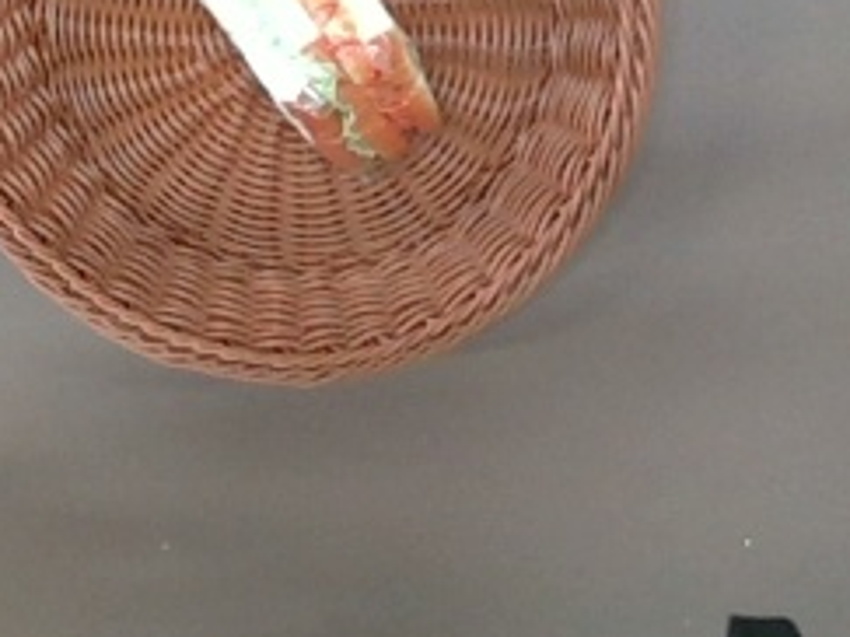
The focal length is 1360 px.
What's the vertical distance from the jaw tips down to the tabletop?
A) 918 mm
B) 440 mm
B)

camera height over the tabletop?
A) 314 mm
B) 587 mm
B)

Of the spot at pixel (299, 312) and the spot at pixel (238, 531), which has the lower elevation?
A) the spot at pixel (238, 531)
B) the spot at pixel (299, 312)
A)

